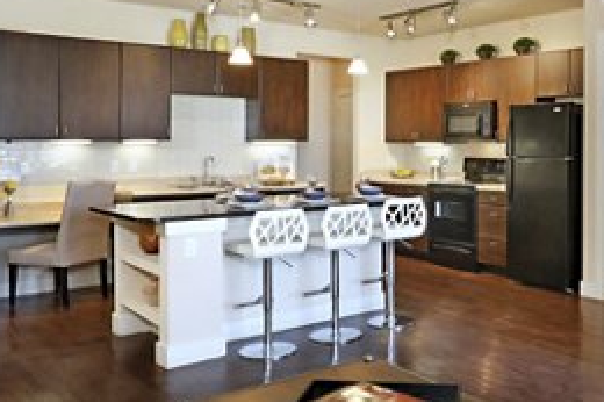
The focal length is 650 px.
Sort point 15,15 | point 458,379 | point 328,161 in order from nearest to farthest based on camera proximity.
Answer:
point 458,379 < point 15,15 < point 328,161

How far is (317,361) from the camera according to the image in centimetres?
416

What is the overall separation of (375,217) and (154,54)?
302 cm

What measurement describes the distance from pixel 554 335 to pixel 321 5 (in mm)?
3828

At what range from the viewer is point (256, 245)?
407 cm

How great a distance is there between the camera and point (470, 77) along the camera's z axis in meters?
6.88

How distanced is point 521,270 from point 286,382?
4.04 m

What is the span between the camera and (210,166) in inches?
289

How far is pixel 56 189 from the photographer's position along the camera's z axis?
21.7 ft

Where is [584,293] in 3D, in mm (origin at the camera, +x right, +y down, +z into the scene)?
(2471, 821, 5396)

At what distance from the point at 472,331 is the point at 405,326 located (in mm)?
499

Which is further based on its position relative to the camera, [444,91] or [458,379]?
[444,91]

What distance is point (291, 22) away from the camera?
7285mm

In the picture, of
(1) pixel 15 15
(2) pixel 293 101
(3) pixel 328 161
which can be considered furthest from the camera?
(3) pixel 328 161

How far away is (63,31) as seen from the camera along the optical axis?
21.3 feet

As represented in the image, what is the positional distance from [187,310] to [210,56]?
11.4ft

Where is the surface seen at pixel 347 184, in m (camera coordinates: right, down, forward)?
(0.65, -0.23, 8.83)

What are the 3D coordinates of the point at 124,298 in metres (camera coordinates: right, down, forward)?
(-1.20, 0.68, 4.94)

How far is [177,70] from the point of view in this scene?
6.77m

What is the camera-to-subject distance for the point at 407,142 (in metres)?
8.01

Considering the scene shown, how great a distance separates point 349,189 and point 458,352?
484 cm

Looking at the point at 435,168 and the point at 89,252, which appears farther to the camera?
the point at 435,168

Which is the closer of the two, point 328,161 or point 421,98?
point 421,98
